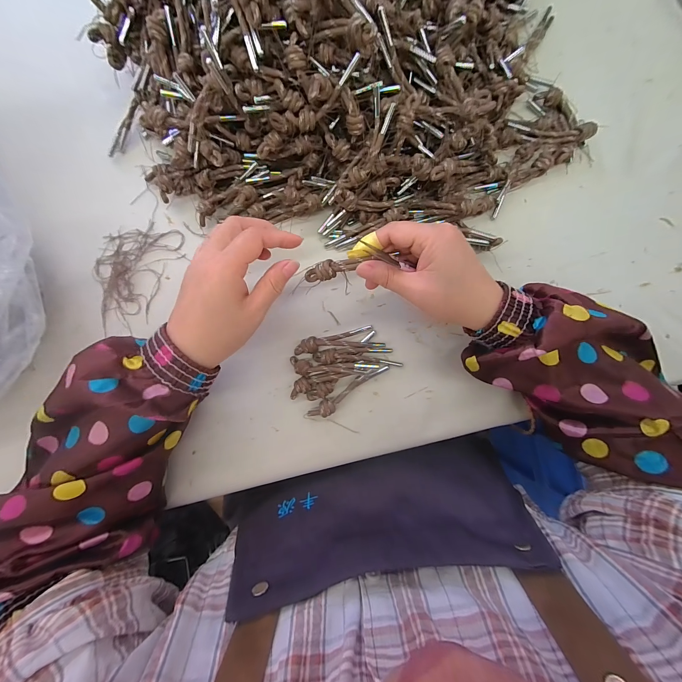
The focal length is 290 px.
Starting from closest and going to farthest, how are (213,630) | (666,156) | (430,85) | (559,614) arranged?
(559,614)
(213,630)
(430,85)
(666,156)

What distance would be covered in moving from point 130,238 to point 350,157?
24.9 cm

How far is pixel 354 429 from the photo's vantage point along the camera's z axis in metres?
0.295

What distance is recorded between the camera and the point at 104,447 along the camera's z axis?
0.216 meters

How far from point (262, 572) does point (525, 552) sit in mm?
199

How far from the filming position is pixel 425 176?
10.70 inches

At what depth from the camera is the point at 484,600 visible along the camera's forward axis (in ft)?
0.649

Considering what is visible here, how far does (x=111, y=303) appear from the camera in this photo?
0.309 m

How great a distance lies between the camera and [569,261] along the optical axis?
0.309 meters

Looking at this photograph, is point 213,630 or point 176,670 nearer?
point 176,670

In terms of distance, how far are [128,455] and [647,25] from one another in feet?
2.213

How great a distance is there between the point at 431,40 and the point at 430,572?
0.445m

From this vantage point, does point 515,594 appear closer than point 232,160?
Yes

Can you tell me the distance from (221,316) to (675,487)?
1.177 feet

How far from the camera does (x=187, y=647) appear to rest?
0.637 ft

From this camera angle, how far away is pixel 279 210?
12.23 inches

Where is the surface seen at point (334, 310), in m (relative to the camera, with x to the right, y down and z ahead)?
(-0.007, -0.033, 0.307)

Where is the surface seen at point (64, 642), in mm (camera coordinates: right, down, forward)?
(-168, 183, 177)

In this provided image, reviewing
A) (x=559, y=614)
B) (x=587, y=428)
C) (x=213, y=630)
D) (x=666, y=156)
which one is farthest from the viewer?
(x=666, y=156)

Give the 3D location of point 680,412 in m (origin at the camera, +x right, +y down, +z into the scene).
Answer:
(0.242, 0.051, 0.208)

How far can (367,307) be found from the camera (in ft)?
1.011

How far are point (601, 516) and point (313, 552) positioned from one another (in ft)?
0.764

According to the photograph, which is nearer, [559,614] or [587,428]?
[559,614]
